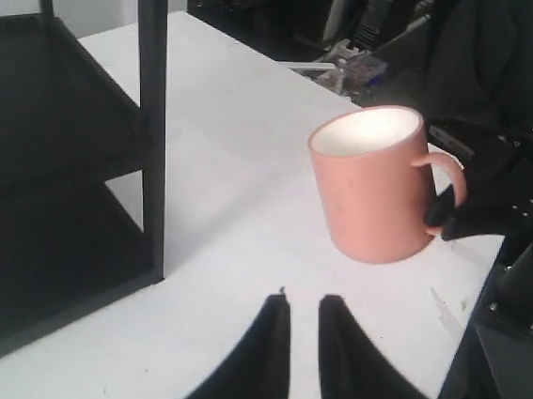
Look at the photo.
Measured only along the gripper's pointing direction, how far away from the fingertips is the rack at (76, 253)?
Answer:
~330 mm
Lateral offset, tool tip to the rack?
Answer:
left 230 mm
